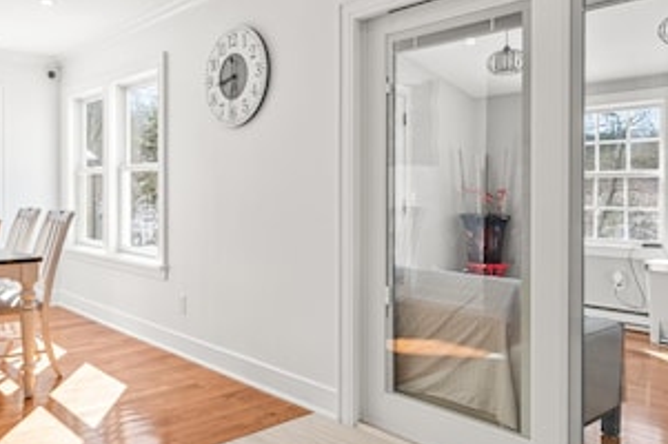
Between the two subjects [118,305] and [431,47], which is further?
[118,305]

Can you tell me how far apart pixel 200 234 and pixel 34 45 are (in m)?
2.73

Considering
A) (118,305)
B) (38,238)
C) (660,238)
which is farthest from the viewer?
(118,305)

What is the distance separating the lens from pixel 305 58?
3381 millimetres

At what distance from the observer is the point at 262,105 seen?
3.63m

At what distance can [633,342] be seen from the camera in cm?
253

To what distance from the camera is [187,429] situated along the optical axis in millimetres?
3006

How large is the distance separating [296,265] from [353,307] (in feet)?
1.55

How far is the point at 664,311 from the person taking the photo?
2485mm

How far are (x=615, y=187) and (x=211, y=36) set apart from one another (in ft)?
8.68

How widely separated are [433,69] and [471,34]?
0.76ft

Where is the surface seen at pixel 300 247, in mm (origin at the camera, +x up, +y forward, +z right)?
(-142, 3457, -217)

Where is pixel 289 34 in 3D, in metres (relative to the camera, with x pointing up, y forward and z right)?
(1.09, 3.48, -0.28)

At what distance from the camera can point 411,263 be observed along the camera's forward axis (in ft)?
10.2

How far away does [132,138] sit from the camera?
16.5 ft

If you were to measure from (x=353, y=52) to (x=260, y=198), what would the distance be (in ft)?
3.48

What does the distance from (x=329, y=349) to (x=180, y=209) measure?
165 centimetres

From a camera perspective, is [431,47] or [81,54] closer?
[431,47]

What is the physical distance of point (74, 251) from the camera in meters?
5.51

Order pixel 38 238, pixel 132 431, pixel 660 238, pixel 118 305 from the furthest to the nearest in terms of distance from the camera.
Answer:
1. pixel 118 305
2. pixel 38 238
3. pixel 132 431
4. pixel 660 238

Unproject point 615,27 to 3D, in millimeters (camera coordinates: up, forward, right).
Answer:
(715, 2440, 989)

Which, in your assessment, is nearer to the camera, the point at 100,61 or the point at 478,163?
the point at 478,163

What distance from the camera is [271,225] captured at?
11.9 feet
